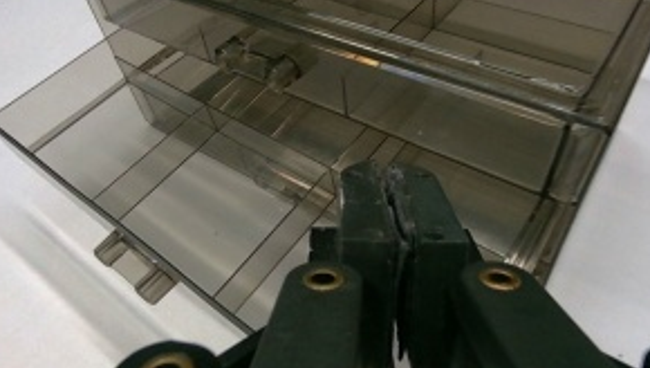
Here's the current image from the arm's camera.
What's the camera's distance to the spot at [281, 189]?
Maybe 9.7in.
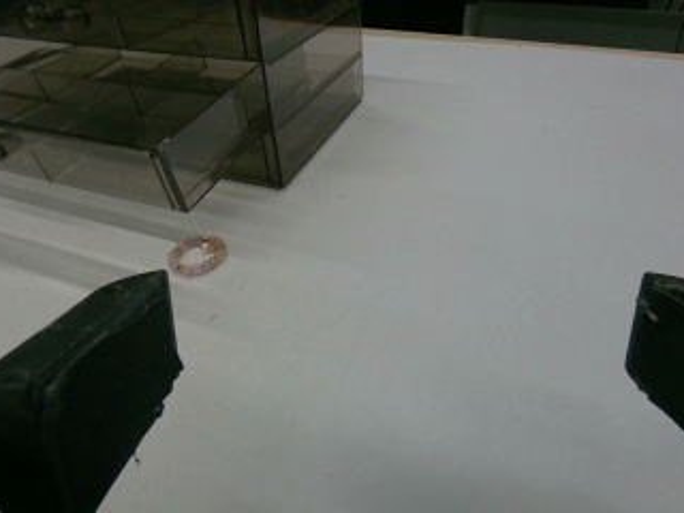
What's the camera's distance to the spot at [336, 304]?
Maybe 7.8in.
